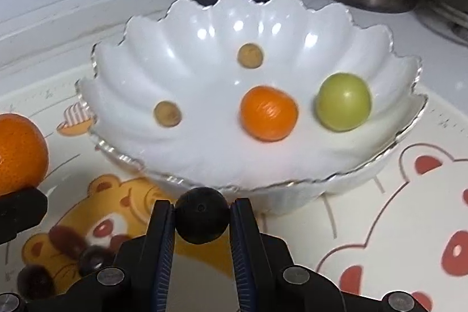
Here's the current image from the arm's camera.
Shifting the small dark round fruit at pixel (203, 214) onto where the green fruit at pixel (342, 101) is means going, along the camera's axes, 4in to the right, 2in up and 6in forward.
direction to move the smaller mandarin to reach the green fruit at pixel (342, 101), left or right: right
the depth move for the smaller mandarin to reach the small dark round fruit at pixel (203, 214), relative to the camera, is closer
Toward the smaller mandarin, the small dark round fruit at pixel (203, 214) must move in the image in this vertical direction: up.
